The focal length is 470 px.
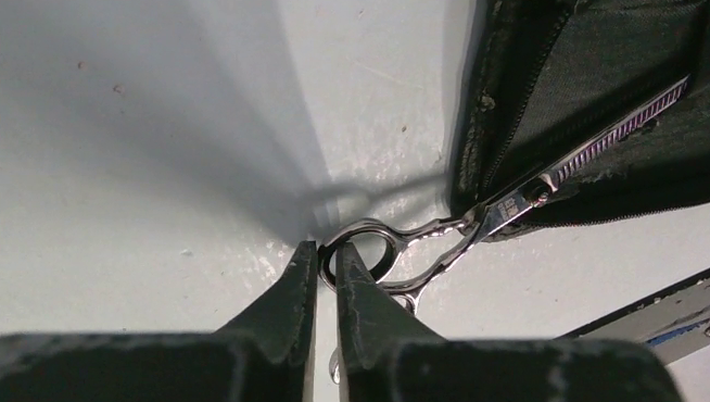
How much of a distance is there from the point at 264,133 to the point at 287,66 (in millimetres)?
19

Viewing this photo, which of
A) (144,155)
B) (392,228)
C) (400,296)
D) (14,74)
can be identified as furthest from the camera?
(400,296)

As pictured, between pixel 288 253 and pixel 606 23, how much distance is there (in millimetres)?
115

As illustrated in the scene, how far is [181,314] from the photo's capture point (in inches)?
6.02

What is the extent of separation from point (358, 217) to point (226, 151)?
52 millimetres

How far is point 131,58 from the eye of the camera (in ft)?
0.320

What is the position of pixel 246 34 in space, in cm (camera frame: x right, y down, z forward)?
(-2.5, -3.8, 10.4)

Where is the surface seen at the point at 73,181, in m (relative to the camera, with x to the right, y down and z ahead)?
(-0.069, -0.005, 0.110)

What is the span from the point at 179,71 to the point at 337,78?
39mm

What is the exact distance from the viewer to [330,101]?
123 mm

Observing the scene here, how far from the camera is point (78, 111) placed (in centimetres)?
10.0

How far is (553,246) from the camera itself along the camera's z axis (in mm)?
213

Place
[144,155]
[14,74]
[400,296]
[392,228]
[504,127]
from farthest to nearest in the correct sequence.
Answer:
[400,296] > [392,228] > [504,127] > [144,155] > [14,74]

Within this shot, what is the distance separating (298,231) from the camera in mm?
149

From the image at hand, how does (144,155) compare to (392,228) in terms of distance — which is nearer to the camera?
(144,155)

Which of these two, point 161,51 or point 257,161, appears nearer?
point 161,51

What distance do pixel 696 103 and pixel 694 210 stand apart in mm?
95

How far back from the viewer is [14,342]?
0.110ft

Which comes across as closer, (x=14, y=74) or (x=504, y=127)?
(x=14, y=74)

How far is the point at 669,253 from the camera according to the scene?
265 mm

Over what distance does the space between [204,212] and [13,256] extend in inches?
1.94

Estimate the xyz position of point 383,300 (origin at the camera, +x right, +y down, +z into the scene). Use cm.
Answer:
(0.6, 2.0, 9.6)

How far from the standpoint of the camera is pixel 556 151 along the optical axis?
157 millimetres
